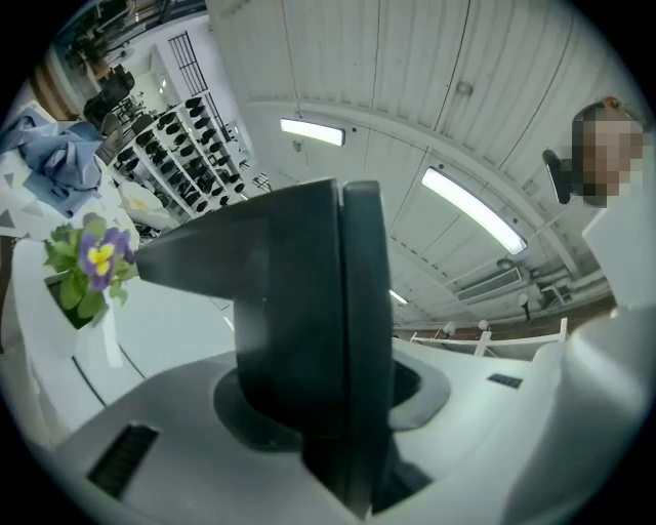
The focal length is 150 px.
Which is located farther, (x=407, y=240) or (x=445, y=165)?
(x=407, y=240)

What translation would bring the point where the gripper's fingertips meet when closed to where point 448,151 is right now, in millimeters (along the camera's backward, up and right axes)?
(-933, 1086, 1102)

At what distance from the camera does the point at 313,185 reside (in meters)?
0.080

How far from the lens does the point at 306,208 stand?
7.9 centimetres

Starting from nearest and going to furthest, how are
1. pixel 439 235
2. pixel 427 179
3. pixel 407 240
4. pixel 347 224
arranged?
1. pixel 347 224
2. pixel 427 179
3. pixel 439 235
4. pixel 407 240

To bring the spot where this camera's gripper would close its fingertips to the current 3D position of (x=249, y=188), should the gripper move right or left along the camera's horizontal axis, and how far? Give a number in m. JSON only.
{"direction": "left", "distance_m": 3.639}

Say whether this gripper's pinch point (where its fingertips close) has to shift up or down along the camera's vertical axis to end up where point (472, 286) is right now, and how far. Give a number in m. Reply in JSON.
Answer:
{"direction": "down", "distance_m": 0.363}

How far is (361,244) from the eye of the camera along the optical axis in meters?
0.077

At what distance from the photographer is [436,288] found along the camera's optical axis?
119.74 inches

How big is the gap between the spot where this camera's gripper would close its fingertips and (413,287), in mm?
4257

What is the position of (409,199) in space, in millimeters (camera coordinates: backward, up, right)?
(-2014, 911, 1169)

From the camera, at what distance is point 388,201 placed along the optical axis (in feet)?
7.628

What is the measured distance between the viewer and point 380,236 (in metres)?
0.077

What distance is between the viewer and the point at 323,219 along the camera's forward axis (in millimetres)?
78

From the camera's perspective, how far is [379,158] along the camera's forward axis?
183.0 centimetres

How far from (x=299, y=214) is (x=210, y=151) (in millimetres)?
3389

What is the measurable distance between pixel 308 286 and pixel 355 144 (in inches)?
98.65

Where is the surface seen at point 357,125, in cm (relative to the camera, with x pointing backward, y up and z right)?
(-162.0, 178.0, 37.1)

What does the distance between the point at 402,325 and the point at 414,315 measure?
1.302 m

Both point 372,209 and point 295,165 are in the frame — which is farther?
point 295,165

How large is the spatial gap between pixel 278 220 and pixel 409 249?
3.188 meters

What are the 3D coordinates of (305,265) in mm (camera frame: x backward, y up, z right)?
(-77, -1, -11)

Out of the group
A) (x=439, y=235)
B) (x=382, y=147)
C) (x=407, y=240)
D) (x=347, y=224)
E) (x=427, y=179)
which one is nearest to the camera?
(x=347, y=224)

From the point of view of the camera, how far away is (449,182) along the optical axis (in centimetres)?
111.8

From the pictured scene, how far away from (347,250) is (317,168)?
3335 millimetres

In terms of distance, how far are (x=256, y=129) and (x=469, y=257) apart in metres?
5.090
